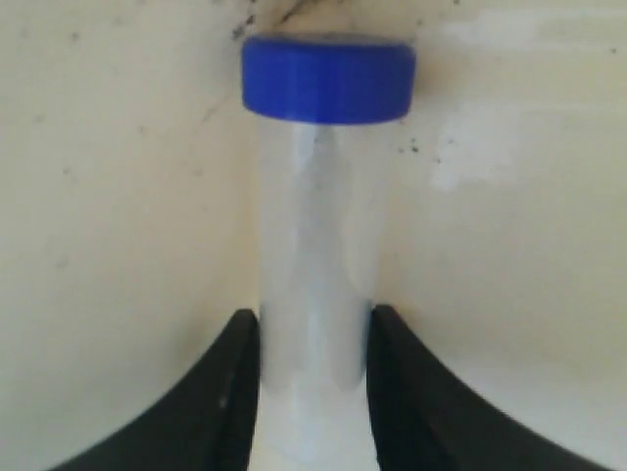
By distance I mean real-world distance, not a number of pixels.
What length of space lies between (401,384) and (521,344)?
0.160 feet

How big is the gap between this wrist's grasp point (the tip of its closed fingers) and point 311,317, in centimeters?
1.9

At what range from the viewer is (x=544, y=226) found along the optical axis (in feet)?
0.34

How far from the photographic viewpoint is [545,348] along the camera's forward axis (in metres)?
0.12

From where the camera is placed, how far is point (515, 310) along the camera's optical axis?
114 mm

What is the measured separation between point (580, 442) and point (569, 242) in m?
0.05

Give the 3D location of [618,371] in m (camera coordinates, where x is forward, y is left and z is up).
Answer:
(0.114, -0.071, -0.037)

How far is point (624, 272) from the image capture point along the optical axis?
0.347 ft

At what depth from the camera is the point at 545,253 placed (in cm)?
10.7

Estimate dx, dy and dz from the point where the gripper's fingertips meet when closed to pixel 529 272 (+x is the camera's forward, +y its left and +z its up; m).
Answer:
(-0.011, -0.050, 0.019)

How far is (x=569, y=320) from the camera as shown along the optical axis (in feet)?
0.37

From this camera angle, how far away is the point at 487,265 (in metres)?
0.11

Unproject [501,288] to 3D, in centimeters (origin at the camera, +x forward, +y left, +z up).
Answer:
(11.2, -4.4, -1.7)

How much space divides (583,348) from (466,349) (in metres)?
0.03

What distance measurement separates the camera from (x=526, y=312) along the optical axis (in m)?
0.11

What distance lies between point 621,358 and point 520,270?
32 mm

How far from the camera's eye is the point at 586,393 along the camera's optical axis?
0.12 metres

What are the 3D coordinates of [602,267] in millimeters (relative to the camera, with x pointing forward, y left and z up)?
(106, -63, -11)
